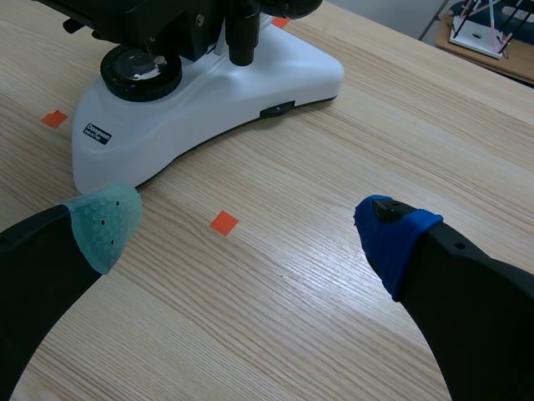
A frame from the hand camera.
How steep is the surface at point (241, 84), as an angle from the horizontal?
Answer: 36 degrees
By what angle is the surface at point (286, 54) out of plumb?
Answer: 74 degrees
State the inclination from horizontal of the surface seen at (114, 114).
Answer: 28 degrees
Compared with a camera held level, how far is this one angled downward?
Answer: 61 degrees
